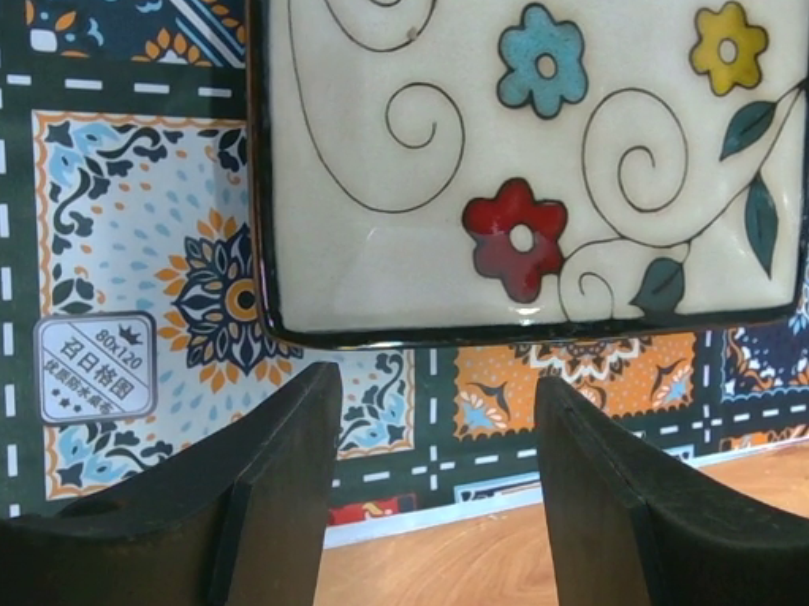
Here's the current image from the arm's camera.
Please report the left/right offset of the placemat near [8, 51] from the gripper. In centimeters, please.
10.8 centimeters to the left
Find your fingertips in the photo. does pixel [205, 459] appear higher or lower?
lower
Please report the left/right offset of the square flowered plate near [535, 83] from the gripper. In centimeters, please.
3.0 centimeters to the right
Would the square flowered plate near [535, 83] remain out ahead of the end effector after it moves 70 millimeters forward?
yep
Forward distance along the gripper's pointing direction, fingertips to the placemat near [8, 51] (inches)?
roughly 2.9 inches
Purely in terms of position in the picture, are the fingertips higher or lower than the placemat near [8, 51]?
lower
